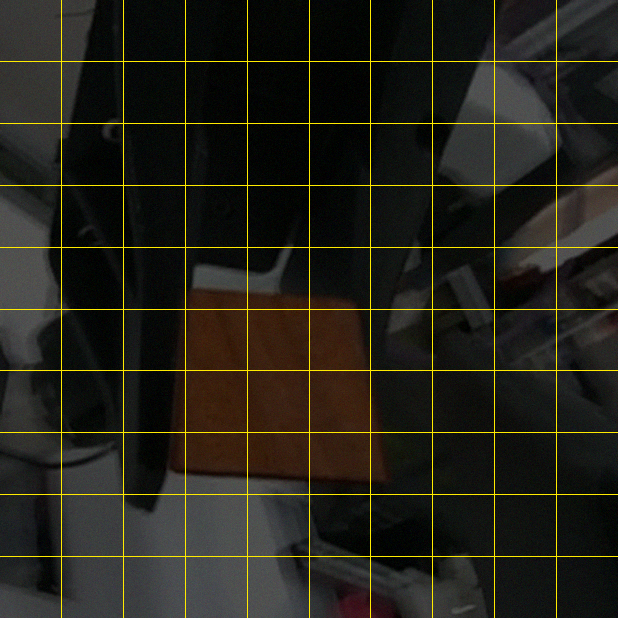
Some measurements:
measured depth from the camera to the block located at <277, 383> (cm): 13
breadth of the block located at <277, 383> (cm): 3
